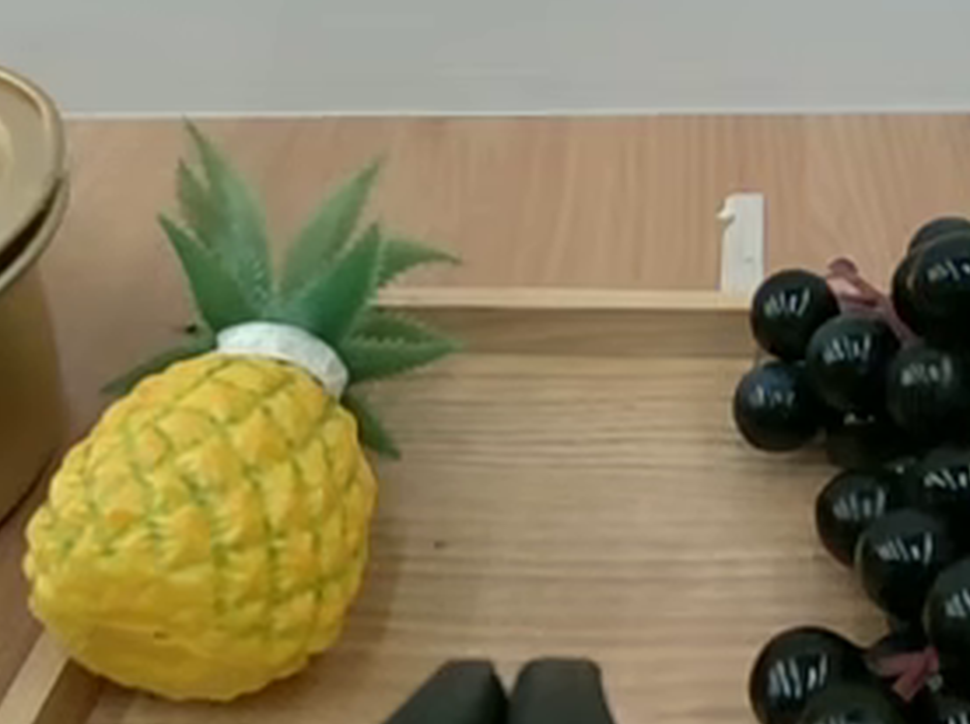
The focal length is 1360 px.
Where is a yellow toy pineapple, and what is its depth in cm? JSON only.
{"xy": [204, 529], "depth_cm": 23.1}
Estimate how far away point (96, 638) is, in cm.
23.8
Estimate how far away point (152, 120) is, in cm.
49.6
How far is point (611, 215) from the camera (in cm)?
42.8
